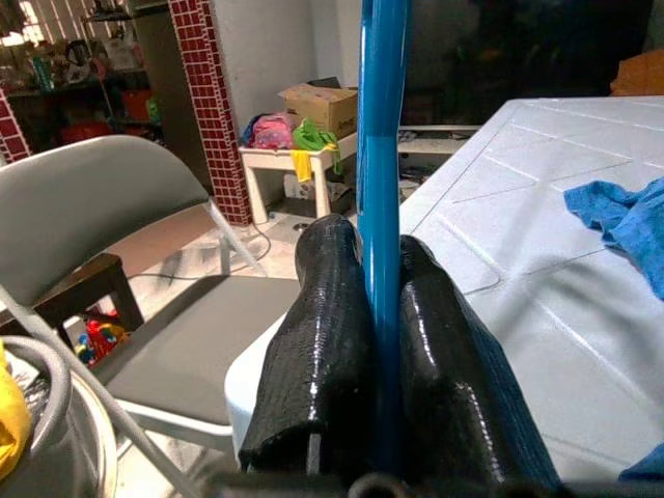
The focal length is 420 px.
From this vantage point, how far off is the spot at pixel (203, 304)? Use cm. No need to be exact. Roughly 88cm.
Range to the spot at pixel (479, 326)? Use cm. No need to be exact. Roughly 6cm.
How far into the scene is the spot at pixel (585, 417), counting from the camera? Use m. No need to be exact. Roughly 0.15m.
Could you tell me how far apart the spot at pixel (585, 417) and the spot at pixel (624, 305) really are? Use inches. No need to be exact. Roughly 3in.
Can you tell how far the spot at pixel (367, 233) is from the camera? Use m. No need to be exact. Roughly 0.07m.
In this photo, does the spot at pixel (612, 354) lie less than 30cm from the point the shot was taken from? Yes.
